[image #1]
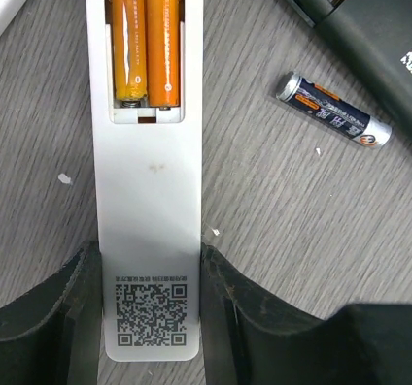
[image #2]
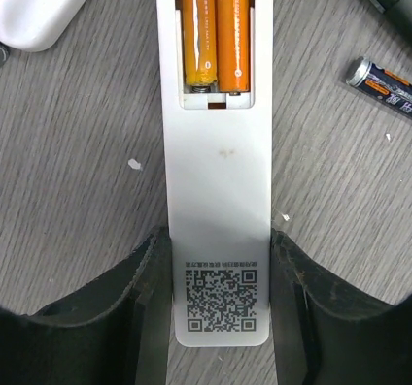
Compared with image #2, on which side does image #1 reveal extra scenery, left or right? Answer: right
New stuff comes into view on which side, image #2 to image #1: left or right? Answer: right
